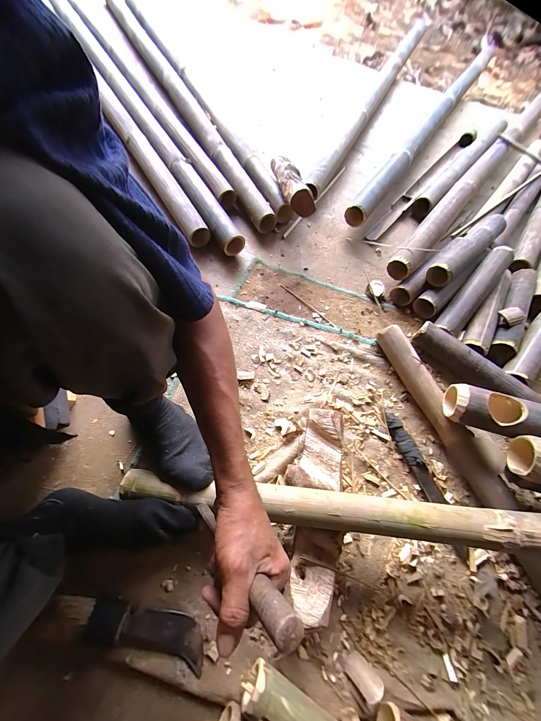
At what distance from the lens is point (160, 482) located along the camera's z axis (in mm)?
434

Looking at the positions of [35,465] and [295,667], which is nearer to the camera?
[295,667]

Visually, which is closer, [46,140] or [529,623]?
[46,140]

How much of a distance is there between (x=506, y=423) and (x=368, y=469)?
0.791ft

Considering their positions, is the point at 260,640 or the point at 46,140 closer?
the point at 46,140

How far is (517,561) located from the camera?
453mm

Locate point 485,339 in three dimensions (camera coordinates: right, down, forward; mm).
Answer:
(462, -44, 570)

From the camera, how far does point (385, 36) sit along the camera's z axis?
154.8 cm

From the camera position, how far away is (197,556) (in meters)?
0.446

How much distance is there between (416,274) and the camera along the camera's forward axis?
64.2 cm

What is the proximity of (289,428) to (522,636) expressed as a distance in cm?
48.4

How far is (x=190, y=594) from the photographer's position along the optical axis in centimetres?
42.8

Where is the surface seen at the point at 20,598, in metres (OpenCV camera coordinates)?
(-0.252, 0.239, 0.268)

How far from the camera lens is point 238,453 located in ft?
0.961

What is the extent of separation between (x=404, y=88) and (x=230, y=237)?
3.335 ft

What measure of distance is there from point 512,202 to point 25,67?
1.073m

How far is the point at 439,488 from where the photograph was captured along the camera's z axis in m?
0.504

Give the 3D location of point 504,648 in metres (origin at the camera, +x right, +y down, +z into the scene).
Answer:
(0.365, 0.450, 0.414)

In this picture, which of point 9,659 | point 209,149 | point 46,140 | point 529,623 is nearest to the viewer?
point 46,140

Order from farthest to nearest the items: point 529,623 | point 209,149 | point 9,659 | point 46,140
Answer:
point 209,149 → point 529,623 → point 9,659 → point 46,140

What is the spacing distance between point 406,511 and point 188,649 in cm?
38.5

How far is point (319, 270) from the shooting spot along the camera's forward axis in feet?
2.282

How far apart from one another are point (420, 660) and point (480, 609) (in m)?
0.128
